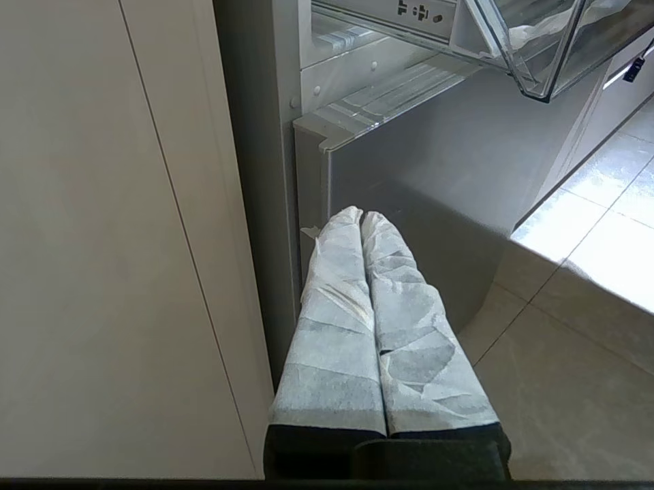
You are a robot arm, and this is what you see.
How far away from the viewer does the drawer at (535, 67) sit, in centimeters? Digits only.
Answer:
41.3
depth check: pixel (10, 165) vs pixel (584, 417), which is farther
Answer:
pixel (584, 417)
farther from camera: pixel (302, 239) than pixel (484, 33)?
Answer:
Yes
